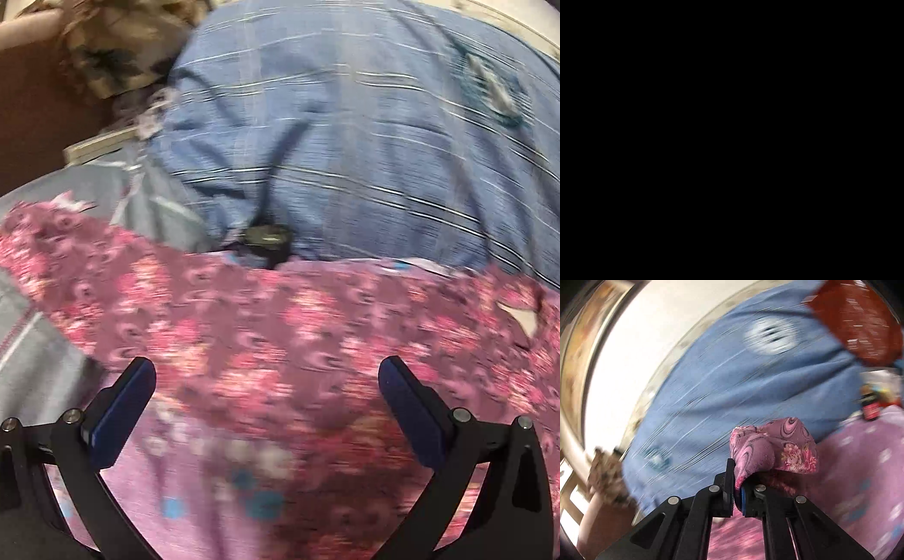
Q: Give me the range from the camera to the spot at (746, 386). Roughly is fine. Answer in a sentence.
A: The range from the camera to the spot at (746, 386) is 26 cm.
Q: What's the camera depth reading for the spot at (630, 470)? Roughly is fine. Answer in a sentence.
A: Looking through the camera, the spot at (630, 470) is about 48 cm away.
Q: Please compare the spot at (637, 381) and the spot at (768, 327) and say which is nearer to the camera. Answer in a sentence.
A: Of the spot at (768, 327) and the spot at (637, 381), the one nearer the lens is the spot at (768, 327).
